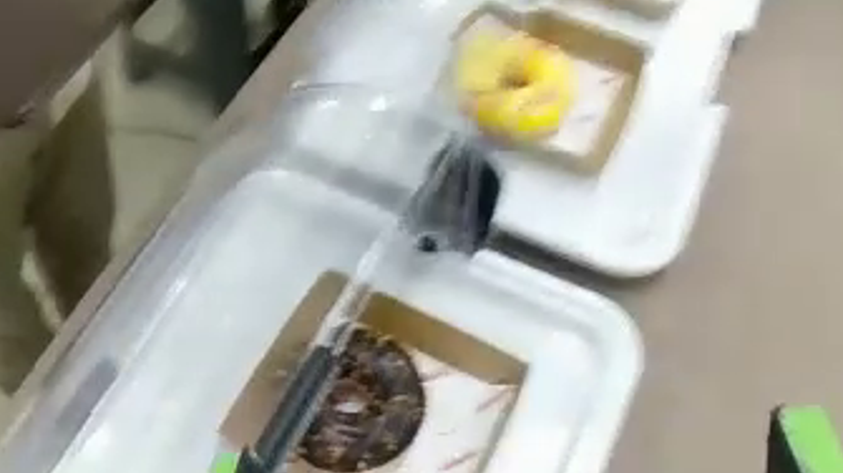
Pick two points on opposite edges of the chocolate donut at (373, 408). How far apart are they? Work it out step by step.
True span ≈ 8.3 cm
Edge pixels: (343, 471), (399, 344)
Apparent span = √((399 − 343)² + (471 − 344)²) = 139 px
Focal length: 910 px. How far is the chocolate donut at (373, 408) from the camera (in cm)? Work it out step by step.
Distance = focal length × true span / apparent span = 910 × 8.3 / 139 = 54.3 cm
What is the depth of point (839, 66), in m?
0.77
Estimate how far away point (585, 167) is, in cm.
64.5
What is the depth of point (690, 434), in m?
0.56
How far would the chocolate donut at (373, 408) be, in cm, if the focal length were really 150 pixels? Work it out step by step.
Distance = focal length × true span / apparent span = 150 × 8.3 / 139 = 9.0 cm
